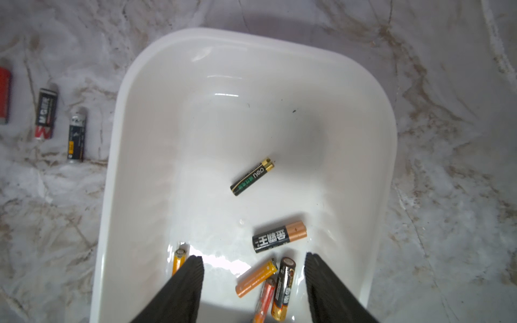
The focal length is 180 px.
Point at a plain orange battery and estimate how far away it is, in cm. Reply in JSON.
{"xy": [256, 277], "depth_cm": 16.8}
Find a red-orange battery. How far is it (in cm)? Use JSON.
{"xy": [264, 301], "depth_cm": 16.8}
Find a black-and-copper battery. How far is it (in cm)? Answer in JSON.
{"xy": [279, 236], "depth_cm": 16.4}
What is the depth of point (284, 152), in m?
0.168
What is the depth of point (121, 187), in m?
0.111
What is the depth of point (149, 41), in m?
0.165
